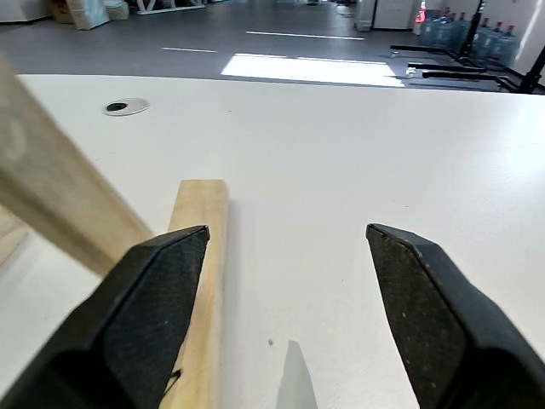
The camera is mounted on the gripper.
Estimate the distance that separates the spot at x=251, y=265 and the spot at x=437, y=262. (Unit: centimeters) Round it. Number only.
13
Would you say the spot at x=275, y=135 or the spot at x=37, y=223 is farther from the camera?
spot at x=275, y=135
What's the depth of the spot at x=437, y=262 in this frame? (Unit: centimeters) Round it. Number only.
7
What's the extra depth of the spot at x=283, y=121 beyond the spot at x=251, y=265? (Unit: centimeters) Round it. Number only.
16
